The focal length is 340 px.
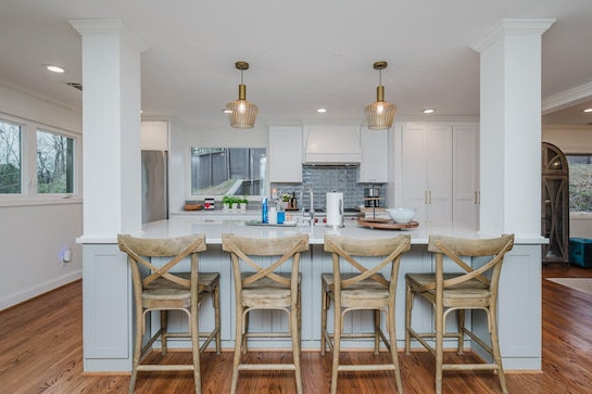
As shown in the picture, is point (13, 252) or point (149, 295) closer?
point (149, 295)

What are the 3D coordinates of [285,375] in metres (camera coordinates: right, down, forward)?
(-0.07, 1.16, 2.18)

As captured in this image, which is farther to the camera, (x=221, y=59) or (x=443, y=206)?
(x=443, y=206)

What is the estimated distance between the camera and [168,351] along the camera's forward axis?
8.38 feet

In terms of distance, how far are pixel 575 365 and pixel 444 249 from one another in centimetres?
145

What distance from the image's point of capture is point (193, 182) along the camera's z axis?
5.75 m

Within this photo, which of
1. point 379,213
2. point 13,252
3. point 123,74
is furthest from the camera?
point 379,213

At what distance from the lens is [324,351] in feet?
7.93

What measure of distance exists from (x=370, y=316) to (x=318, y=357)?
50cm

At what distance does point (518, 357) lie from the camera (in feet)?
7.27

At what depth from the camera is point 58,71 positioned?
3.20 metres

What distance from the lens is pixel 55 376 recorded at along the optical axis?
2204 millimetres

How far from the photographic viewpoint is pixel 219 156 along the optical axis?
5811 millimetres

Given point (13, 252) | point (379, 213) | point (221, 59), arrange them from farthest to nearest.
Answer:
point (379, 213), point (13, 252), point (221, 59)

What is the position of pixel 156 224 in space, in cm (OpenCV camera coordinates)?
(-130, 26, 320)

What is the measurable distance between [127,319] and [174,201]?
333 cm

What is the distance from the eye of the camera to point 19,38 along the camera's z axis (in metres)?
2.55

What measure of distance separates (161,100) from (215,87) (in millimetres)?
954

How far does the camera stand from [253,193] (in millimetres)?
5796

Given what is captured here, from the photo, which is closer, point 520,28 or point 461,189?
point 520,28

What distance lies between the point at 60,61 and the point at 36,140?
61.6 inches

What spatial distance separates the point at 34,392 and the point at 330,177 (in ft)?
14.7

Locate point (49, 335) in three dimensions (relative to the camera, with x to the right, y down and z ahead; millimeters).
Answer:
(-2076, 1174, 2847)
